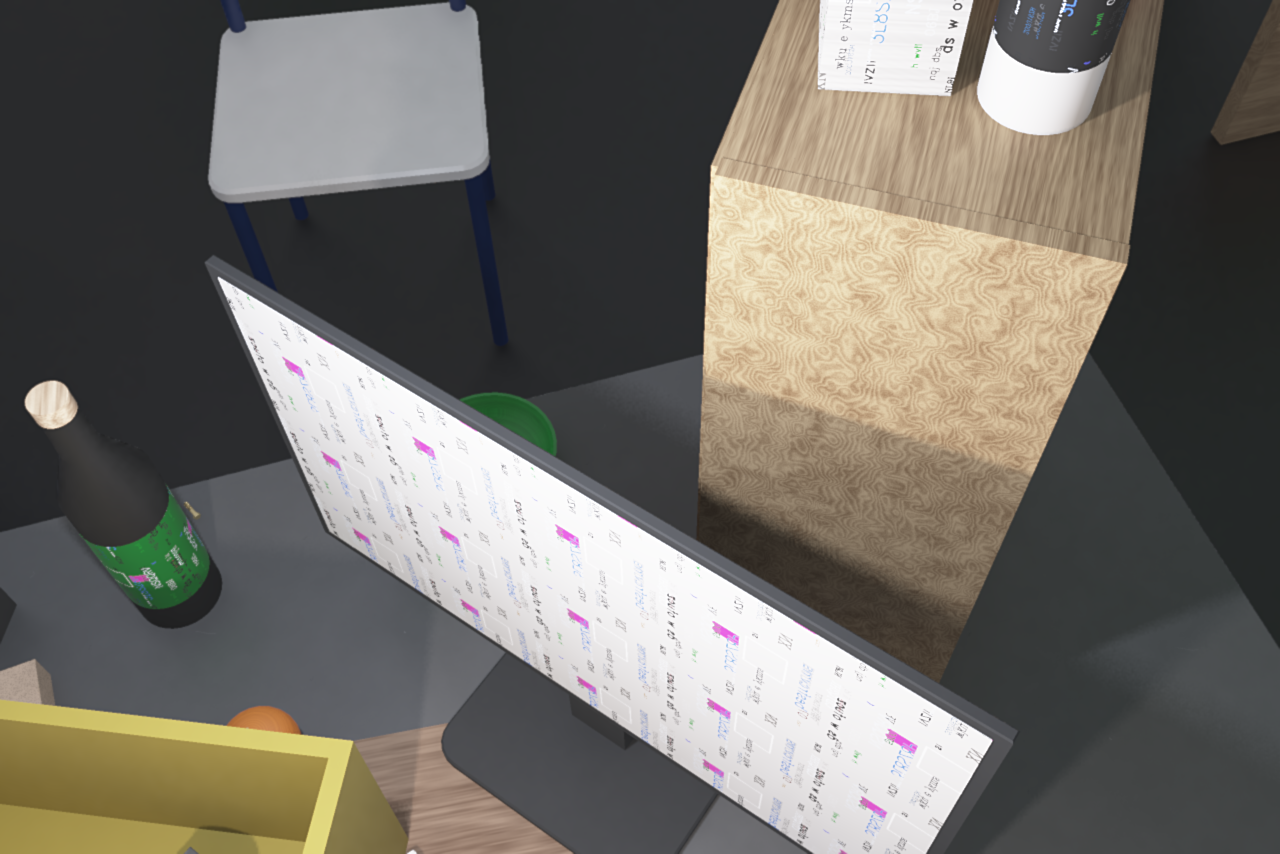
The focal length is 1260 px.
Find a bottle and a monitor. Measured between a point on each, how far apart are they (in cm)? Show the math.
Bottle: at (127, 515), depth ≈ 98.1 cm
Monitor: at (610, 627), depth ≈ 83.0 cm
Gap across the image ≈ 38.5 cm
Depth gap = 98.1 - 83.0 = 15.1 cm
Total distance = √(gap across the image² + depth gap²) = √(38.5² + 15.1²) = 41.4 cm
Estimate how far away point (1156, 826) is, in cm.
101.5
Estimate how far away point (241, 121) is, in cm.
204.3
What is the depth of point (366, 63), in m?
2.119
